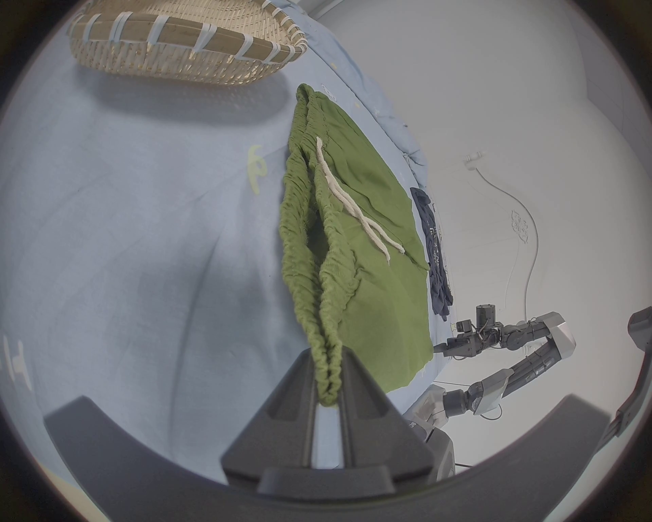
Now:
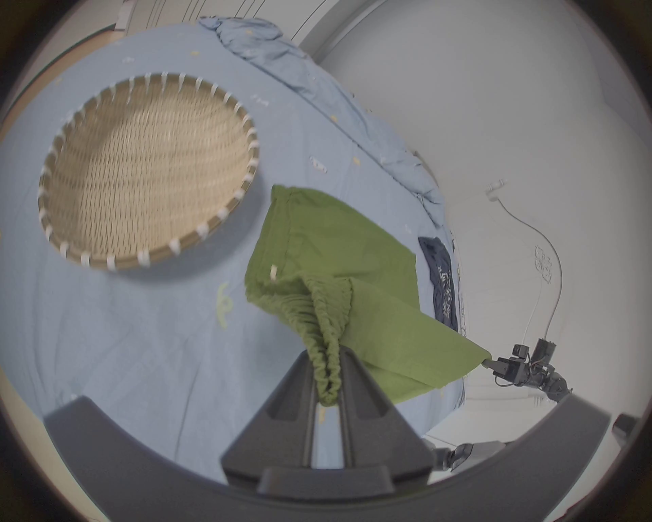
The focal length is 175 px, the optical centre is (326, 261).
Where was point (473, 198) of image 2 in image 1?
[451, 170]
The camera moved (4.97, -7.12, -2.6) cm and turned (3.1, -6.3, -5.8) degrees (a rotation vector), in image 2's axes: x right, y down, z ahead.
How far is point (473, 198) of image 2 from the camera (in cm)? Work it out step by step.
Match in image 1: (451, 170)
Lens distortion: too large to triangulate
Depth by eye ≈ 109.8 cm
